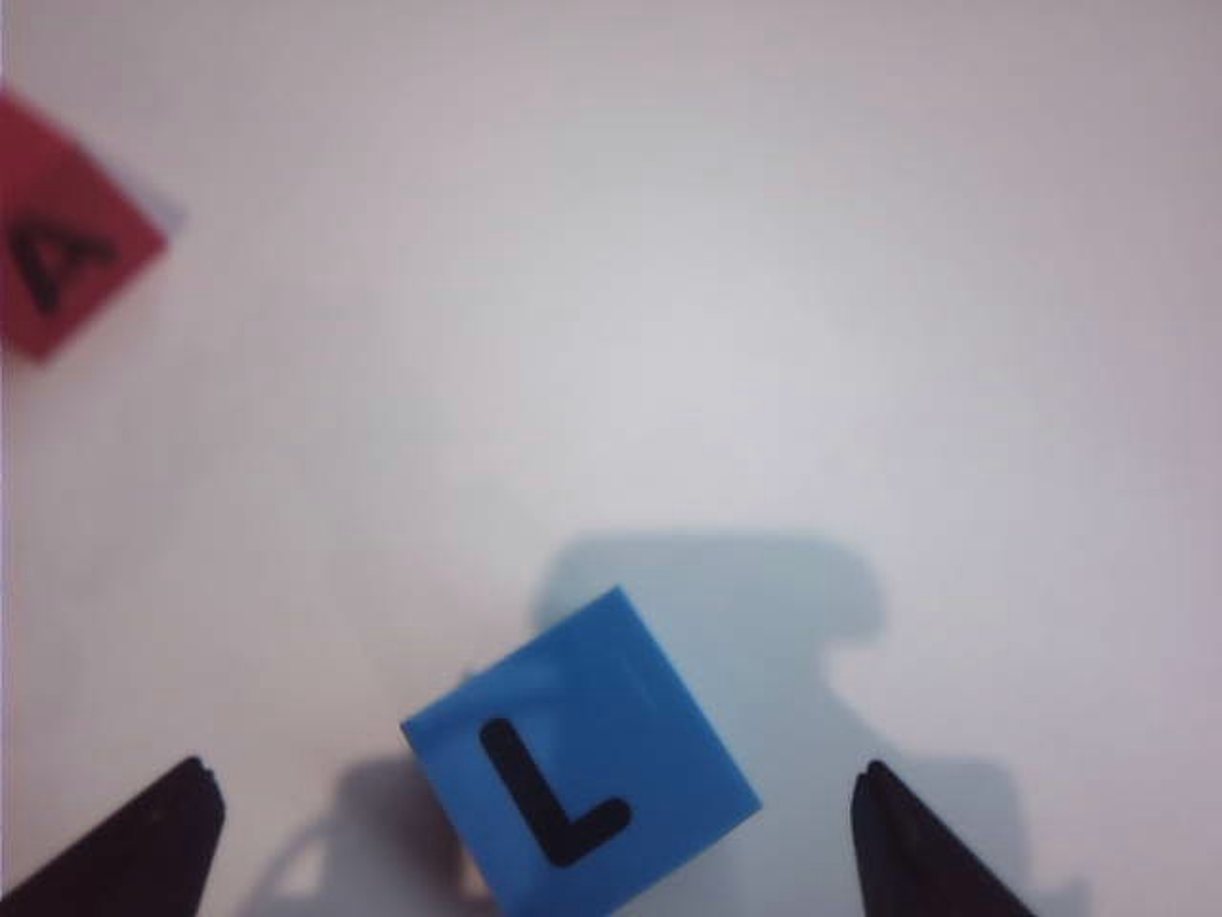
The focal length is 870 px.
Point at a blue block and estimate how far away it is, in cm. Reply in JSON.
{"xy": [583, 774], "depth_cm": 16.5}
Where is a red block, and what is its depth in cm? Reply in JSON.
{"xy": [79, 239], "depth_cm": 22.8}
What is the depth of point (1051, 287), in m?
0.260
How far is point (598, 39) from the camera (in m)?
0.290
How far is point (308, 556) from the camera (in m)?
0.230
